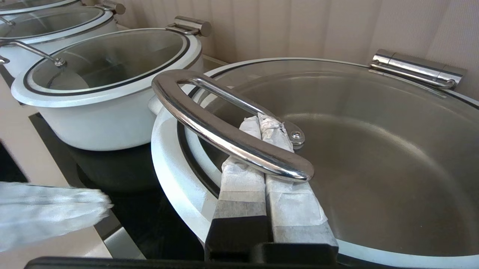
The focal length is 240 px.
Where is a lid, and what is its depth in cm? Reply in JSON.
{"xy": [118, 57], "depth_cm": 52.4}
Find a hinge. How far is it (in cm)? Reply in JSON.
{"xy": [439, 75], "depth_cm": 27.1}
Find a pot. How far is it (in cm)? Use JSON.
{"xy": [88, 92], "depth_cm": 34.6}
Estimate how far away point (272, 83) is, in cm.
30.0
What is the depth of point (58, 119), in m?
0.361
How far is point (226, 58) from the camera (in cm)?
56.3
